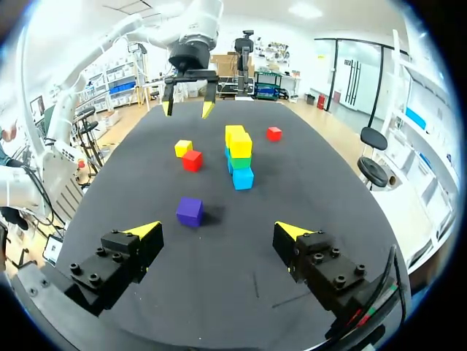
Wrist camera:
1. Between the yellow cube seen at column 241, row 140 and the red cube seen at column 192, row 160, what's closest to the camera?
the yellow cube
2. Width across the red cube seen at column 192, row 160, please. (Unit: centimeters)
roughly 4.0 centimetres
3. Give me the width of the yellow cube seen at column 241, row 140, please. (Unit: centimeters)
roughly 3.3 centimetres
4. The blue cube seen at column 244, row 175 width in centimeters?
roughly 3.6 centimetres
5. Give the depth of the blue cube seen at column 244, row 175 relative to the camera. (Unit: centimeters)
roughly 25.6 centimetres
